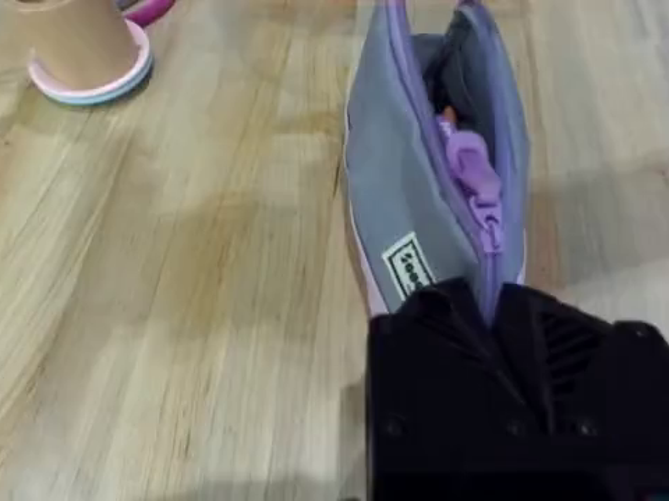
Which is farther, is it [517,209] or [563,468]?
[517,209]

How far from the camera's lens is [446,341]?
13.9 centimetres

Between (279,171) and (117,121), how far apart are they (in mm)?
117

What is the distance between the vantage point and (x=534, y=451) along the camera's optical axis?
99 millimetres

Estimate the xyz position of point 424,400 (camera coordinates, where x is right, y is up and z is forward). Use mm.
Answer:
(21, -35, 117)

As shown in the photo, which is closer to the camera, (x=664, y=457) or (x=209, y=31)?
(x=664, y=457)

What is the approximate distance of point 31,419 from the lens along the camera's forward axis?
0.253m

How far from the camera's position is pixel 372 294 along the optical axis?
0.250m

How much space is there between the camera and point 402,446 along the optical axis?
0.341 ft

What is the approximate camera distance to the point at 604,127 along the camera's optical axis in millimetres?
338

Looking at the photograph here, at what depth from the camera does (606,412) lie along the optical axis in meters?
0.111

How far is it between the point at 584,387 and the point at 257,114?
0.927ft

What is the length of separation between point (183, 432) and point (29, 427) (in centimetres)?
7.4

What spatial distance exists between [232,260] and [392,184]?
0.372 feet

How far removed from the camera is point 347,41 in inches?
15.00

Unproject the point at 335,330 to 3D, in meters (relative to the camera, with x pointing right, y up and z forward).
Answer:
(0.001, -0.043, 0.272)

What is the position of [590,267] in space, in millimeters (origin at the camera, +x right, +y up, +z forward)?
(148, -10, 287)

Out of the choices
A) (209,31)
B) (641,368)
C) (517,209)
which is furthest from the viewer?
(209,31)

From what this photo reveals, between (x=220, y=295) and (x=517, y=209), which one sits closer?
(x=517, y=209)

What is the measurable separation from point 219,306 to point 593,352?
7.81 inches

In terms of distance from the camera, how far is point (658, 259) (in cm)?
28.9

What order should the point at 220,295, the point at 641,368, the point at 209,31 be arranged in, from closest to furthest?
1. the point at 641,368
2. the point at 220,295
3. the point at 209,31

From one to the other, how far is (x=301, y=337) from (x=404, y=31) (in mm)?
159
